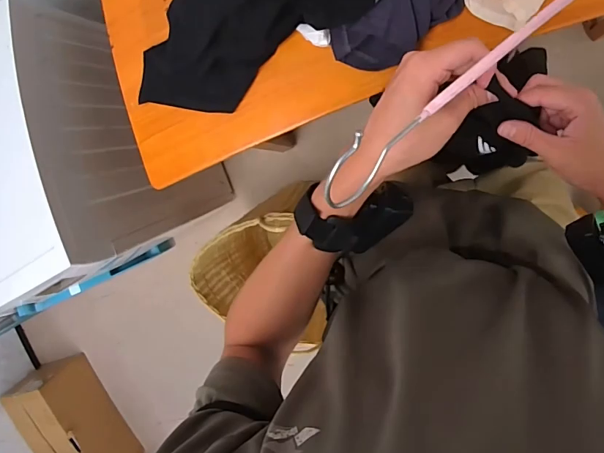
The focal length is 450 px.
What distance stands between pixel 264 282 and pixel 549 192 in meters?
0.42

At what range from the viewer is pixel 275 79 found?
63.8cm

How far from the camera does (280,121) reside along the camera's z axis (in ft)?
2.12

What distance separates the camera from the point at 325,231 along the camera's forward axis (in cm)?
35.4

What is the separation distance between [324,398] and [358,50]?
1.612ft

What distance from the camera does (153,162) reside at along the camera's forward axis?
71.3 centimetres

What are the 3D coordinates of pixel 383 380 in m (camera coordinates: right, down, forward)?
(0.043, 0.088, 0.246)

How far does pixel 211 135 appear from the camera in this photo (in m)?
0.68

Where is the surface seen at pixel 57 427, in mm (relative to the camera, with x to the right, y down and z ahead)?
(-962, 742, 1379)

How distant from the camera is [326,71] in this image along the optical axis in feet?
1.99

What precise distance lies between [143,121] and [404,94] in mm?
543

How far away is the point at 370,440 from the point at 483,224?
0.28 m

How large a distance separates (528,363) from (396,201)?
181mm

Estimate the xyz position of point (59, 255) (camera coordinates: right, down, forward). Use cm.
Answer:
(-42.7, 5.9, 69.8)

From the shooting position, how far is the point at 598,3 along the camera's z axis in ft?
1.69

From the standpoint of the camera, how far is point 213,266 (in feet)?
3.67

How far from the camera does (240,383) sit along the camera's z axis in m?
0.33
